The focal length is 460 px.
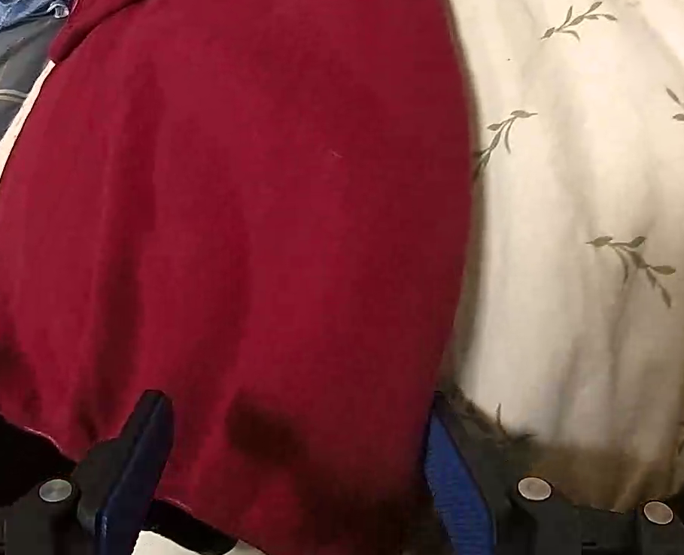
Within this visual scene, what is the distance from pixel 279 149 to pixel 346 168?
29mm

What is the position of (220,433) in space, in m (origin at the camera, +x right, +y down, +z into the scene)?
(-0.037, 0.048, 0.133)

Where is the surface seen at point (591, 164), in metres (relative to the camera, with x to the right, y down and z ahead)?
(0.058, -0.025, 0.094)

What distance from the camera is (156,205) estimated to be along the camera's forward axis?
0.169 meters

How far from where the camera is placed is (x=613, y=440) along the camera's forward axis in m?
0.086

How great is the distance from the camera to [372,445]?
11.0 cm

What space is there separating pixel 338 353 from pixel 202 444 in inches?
2.31

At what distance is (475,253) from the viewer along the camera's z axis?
10.9cm

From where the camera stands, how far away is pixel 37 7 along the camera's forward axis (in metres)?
0.467

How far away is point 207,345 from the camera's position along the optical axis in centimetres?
14.2

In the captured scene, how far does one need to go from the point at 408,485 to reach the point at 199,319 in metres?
0.084

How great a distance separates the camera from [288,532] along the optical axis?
0.118 m

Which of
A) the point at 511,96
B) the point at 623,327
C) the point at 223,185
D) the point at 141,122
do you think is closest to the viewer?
the point at 623,327

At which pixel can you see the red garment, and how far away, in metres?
(241, 213), 0.149 metres

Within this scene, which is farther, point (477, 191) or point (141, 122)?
point (141, 122)

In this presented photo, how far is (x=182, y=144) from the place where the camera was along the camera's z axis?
0.559 ft

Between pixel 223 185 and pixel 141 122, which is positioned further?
pixel 141 122

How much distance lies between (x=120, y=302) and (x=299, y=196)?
0.283 ft
